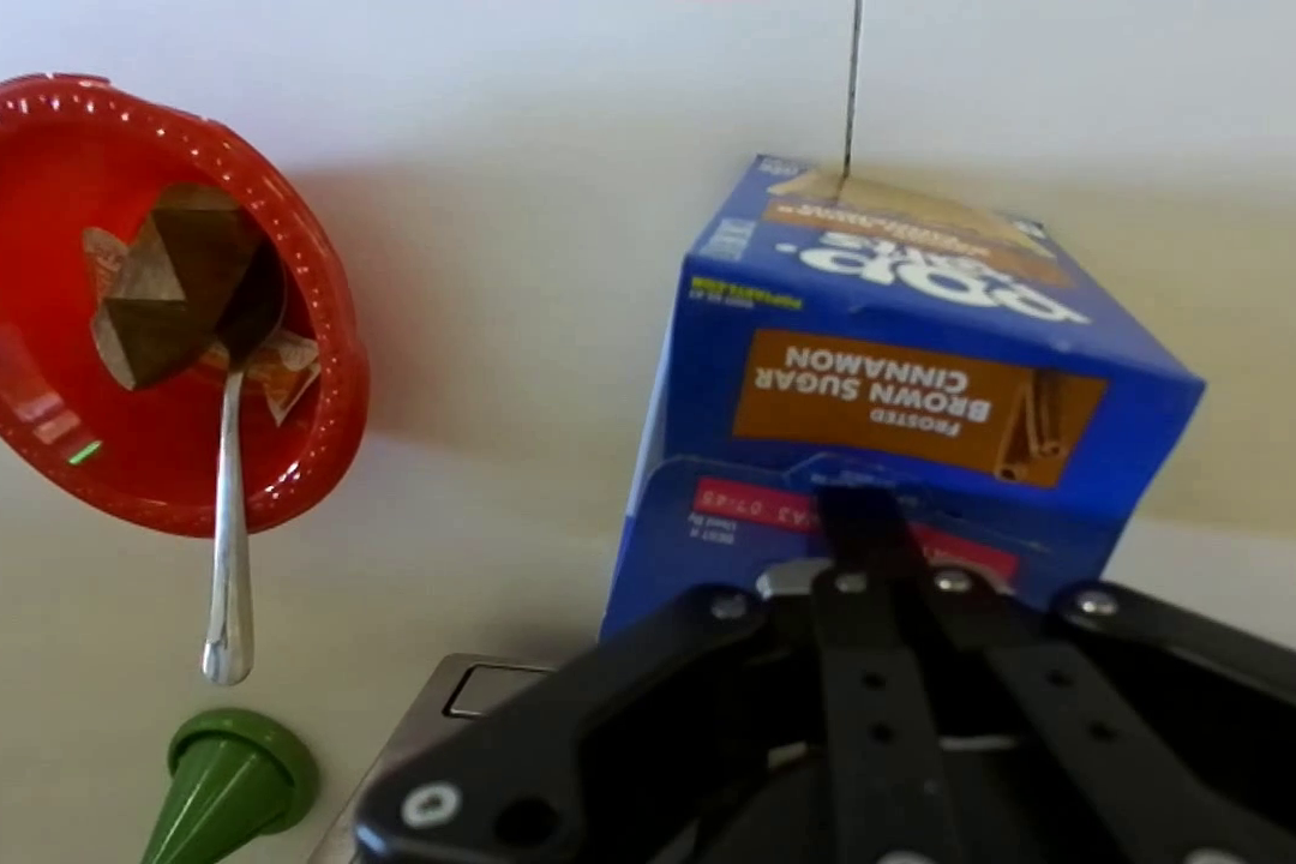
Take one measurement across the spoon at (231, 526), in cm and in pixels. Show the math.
Physical span: about 14.6 cm
Edge pixels: (217, 684), (256, 252)
Apparent span = sqrt((256 - 217)^2 + (684 - 252)^2) = 434 px
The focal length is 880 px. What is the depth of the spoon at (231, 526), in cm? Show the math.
Depth = focal length * physical span / apparent span = 880 * 14.6 / 434 = 29.6 cm
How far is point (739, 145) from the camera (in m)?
0.272
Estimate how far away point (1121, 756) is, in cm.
8.4
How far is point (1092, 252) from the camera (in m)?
0.269
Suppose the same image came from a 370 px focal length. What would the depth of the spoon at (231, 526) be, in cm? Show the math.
Depth = focal length * physical span / apparent span = 370 * 14.6 / 434 = 12.4 cm
